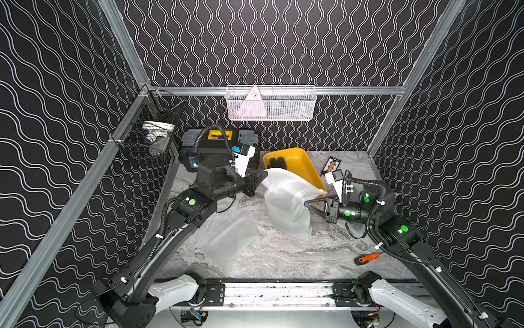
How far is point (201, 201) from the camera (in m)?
0.48
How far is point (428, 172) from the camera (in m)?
0.81
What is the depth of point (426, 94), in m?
0.84
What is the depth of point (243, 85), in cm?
95.8
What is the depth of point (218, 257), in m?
0.87
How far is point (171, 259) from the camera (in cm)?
84.6
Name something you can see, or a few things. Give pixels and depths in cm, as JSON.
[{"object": "black wire basket", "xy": [149, 133], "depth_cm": 88.3}, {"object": "white wire basket", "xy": [245, 102], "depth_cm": 90.5}, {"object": "pink triangular card", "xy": [253, 105], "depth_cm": 88.0}]
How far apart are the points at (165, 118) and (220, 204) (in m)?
0.48
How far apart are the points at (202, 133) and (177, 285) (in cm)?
43.7
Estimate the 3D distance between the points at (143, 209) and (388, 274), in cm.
108.4
